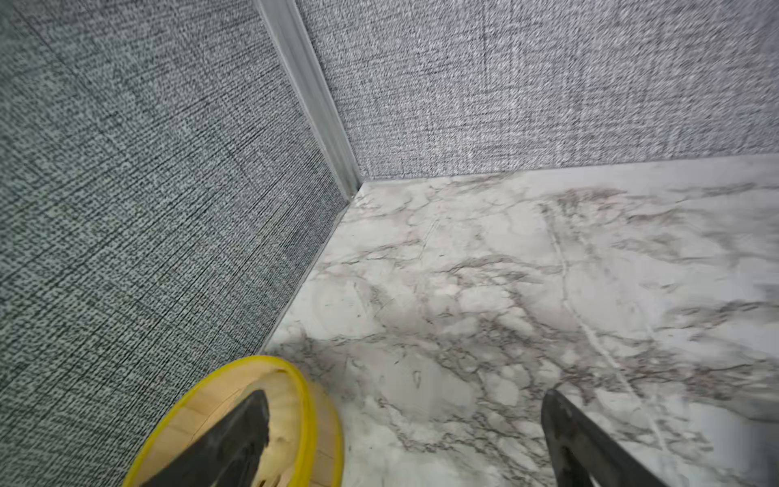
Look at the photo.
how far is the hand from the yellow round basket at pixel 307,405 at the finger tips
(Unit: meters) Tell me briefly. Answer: Roughly 0.15 meters.
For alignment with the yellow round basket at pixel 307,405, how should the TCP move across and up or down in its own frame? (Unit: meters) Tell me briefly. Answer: The gripper should go 0.07 meters left and 0.11 meters down.
